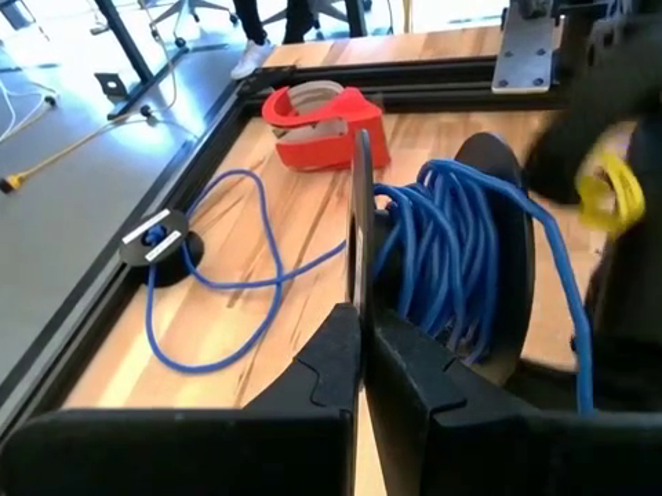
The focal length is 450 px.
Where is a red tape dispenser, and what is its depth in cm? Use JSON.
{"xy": [316, 110], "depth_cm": 42.2}
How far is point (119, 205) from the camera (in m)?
2.133
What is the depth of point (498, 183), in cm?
11.2
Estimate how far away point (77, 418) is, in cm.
3.7
